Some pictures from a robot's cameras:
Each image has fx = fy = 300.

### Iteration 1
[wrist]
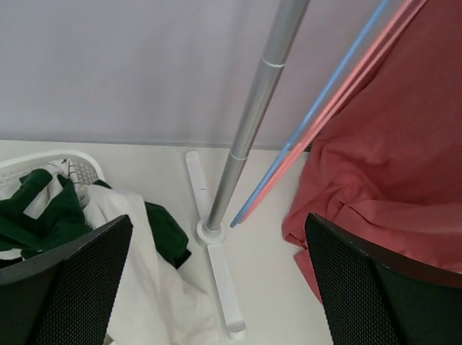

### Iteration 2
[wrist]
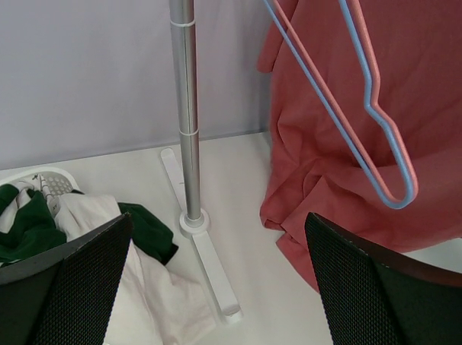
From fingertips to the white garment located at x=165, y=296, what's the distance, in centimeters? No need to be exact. 35 centimetres.
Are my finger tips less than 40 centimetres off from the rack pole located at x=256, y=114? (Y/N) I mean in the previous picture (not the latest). Y.
